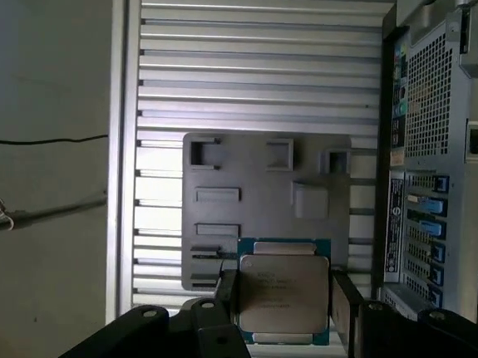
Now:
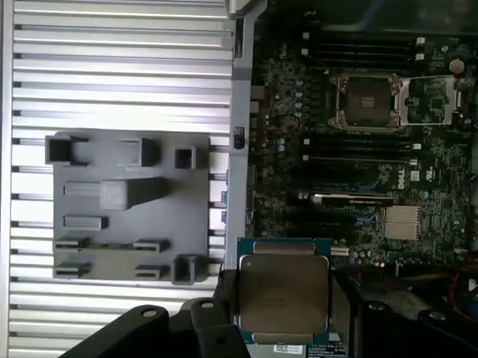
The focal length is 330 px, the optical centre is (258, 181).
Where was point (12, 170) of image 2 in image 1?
[136, 175]
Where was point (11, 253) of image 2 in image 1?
[133, 263]
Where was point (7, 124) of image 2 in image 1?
[130, 125]
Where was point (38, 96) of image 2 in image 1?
[165, 95]
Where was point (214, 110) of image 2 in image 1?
[356, 110]
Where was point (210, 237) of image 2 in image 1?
[350, 245]
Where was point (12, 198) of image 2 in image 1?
[135, 204]
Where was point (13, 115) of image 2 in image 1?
[138, 115]
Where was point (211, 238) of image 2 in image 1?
[351, 247]
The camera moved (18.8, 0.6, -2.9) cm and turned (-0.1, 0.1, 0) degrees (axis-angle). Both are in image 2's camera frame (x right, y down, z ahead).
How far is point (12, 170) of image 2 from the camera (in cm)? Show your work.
Match in image 1: (136, 175)
Lens distortion: small
Corrected for the turn = (136, 175) rotated by (0.1, -0.1, 0) degrees = (135, 174)
Disparity in x = 135 - 12 = 123 px
Pixels from centre = 135 - 258 = -123 px
Depth = (focal length * move right - pixels from centre * move ahead) / disparity = (330 * 18.8 - (-123) * (-2.9)) / 123 = (6204 - 356.7) / 123 = 5847.3 / 123 = 47.5 cm
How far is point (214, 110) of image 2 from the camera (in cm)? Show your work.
Match in image 1: (356, 110)
Lens distortion: small
Corrected for the turn = (356, 110) rotated by (0.1, -0.1, 0) degrees = (355, 109)
Disparity in x = 355 - 214 = 141 px
Pixels from centre = 355 - 258 = 97 px
Depth = (focal length * move right - pixels from centre * move ahead) / disparity = (330 * 18.8 - 97 * (-2.9)) / 141 = (6204 - (-281.3)) / 141 = 6485.3 / 141 = 46.0 cm
